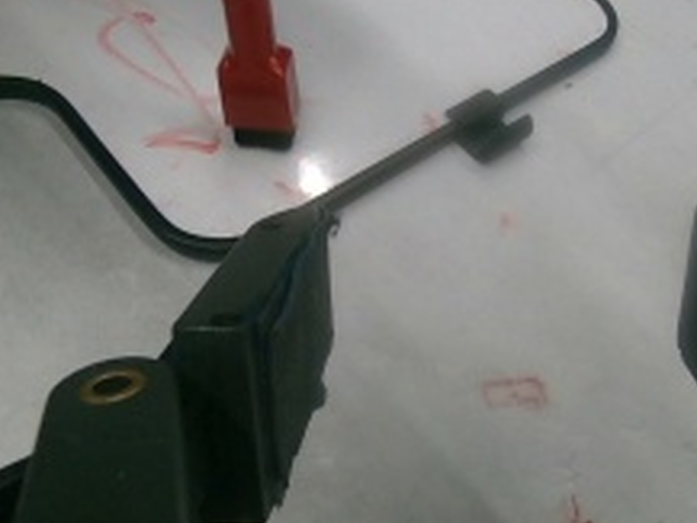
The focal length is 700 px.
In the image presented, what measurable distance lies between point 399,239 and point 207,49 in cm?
8.0

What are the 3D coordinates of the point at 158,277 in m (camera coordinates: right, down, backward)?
(-0.041, 0.003, -0.164)

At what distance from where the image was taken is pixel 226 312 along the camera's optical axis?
7.6 centimetres

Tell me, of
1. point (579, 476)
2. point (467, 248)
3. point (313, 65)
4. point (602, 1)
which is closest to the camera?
point (579, 476)

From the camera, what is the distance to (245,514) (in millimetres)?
78

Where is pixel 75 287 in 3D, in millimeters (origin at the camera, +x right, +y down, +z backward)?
(-58, 5, -162)

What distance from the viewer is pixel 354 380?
5.96 inches

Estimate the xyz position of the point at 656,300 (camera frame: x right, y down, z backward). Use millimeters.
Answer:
(76, 10, -163)

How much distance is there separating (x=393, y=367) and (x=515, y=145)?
0.247ft

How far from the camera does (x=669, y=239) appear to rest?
0.173m

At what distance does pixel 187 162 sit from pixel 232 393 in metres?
0.114

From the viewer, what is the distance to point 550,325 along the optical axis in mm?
159

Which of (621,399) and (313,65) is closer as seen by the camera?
(621,399)

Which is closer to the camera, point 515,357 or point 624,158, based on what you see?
point 515,357

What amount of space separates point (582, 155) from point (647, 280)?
0.137 ft

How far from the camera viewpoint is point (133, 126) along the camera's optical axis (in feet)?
0.604

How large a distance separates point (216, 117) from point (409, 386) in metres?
0.088

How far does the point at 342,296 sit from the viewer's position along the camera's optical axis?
0.532 feet

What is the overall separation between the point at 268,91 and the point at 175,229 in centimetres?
3.9

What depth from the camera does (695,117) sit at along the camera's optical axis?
19.8 cm

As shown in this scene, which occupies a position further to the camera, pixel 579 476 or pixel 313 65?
pixel 313 65

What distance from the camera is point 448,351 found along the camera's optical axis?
0.509ft

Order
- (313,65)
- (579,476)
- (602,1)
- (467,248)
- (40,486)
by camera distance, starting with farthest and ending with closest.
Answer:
(602,1) → (313,65) → (467,248) → (579,476) → (40,486)
